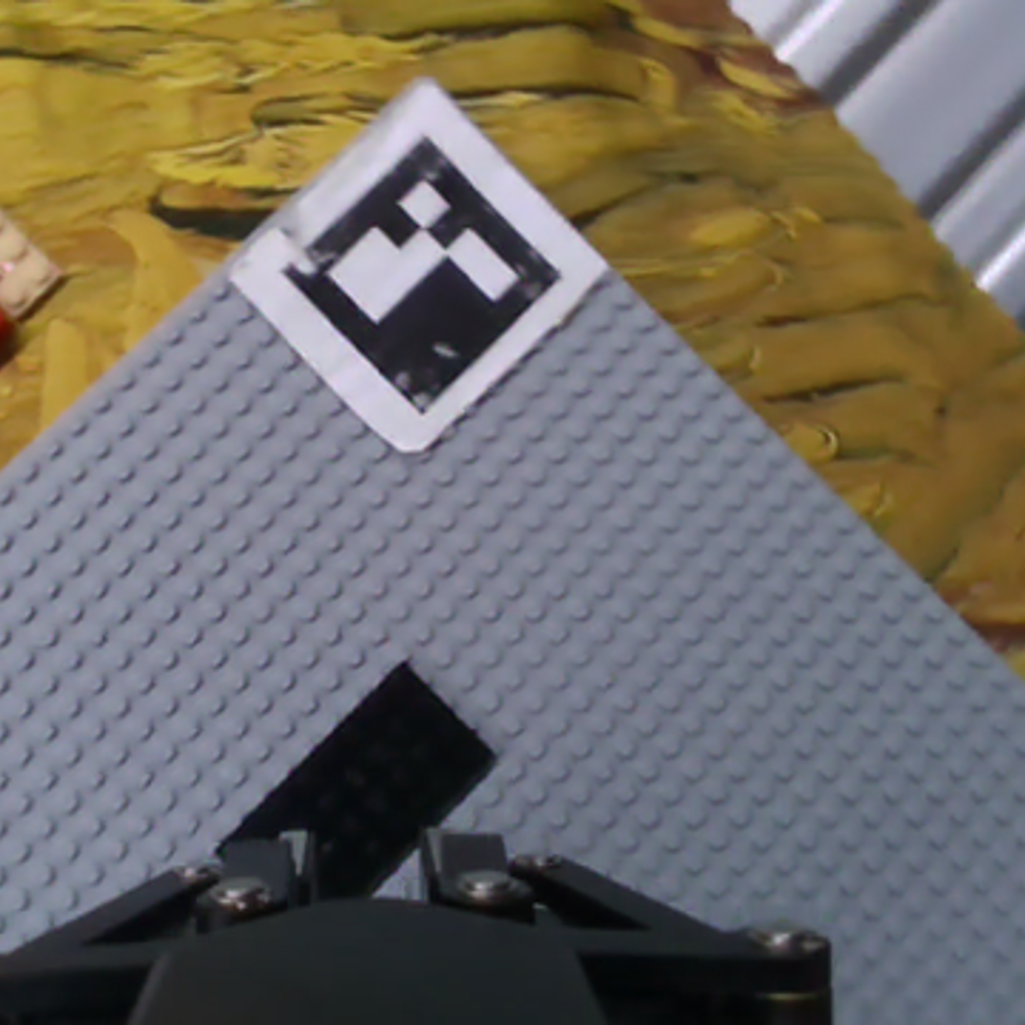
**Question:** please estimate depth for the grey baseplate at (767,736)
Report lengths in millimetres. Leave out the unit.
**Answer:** 324

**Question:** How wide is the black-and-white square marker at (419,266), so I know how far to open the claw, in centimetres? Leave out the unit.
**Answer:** 7.2

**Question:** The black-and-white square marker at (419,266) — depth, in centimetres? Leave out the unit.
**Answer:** 32.3

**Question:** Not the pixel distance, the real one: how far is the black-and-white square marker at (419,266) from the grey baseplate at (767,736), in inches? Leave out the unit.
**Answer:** 5.8

